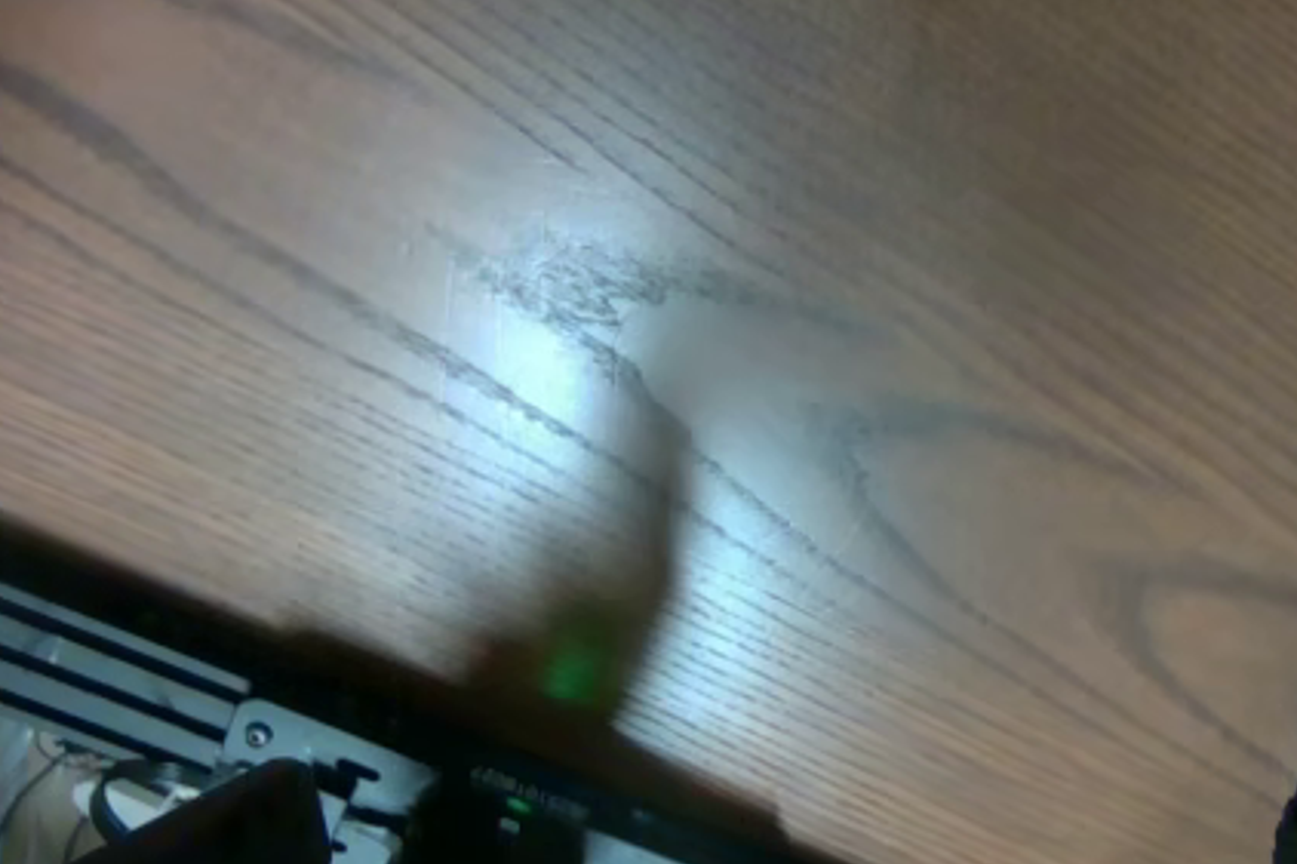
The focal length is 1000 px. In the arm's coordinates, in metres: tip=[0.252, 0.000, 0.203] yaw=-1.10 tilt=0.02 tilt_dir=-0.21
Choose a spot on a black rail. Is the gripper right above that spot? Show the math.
Black rail: at (115, 650)
Where the gripper would land: (787, 261)
Offset right in the picture ≈ -0.228 m
Offset up in the picture ≈ -0.131 m
Picture right, in the arm's axes = (cos(yaw), sin(yaw)) = (cos(-1.10), sin(-1.10)) = (0.454, -0.891)
Picture up, in the arm's axes = (-sin(yaw), cos(yaw)) = (0.891, 0.454)
Move = offset right * picture right + offset up * picture up = -0.228 * (0.454, -0.891) + (-0.131) * (0.891, 0.454) = (-0.220, 0.144) m
Target = tip + move = (0.252, 0.000) + (-0.220, 0.144) = (0.032, 0.144) m
Length of the move = sqrt((-0.220)^2 + 0.144^2) = 0.263 m
Lined up (within 0.02 m)? 0.263 >= 0.02, so no
